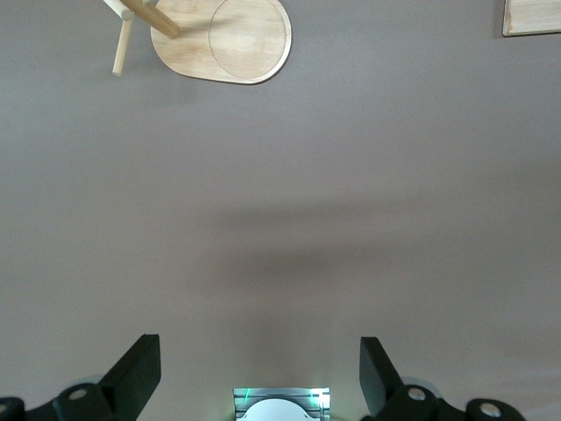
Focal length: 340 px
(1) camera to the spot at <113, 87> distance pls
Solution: Roughly 55.9 centimeters
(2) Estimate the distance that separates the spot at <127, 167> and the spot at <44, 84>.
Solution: Roughly 18.8 centimeters
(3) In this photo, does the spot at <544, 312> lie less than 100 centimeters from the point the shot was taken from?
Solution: Yes
